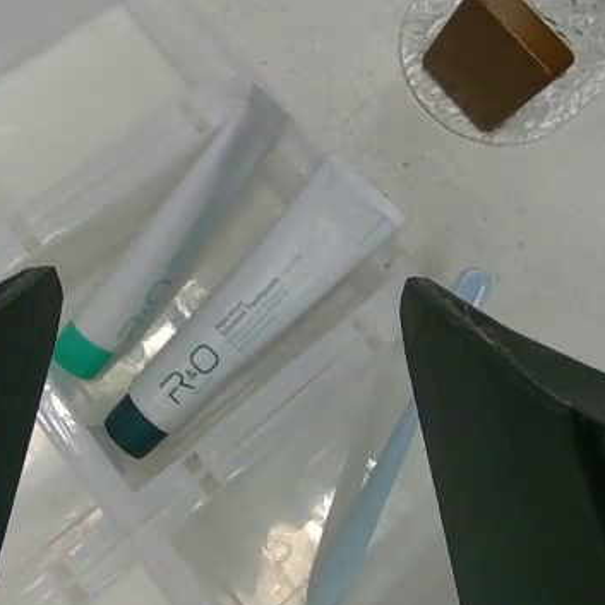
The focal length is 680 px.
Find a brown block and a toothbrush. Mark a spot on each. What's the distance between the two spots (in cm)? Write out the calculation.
Brown block: pixel (496, 53), depth ≈ 33.7 cm
Toothbrush: pixel (340, 556), depth ≈ 32.5 cm
Difference across the image ≈ 25.9 cm
Depth difference = 33.7 - 32.5 = 1.2 cm
Total distance = sqrt(difference across the image^2 + depth difference^2) = sqrt(25.9^2 + 1.2^2) = 25.9 cm
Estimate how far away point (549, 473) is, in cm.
7.6
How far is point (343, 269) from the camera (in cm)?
32.2
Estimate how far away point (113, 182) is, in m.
0.29
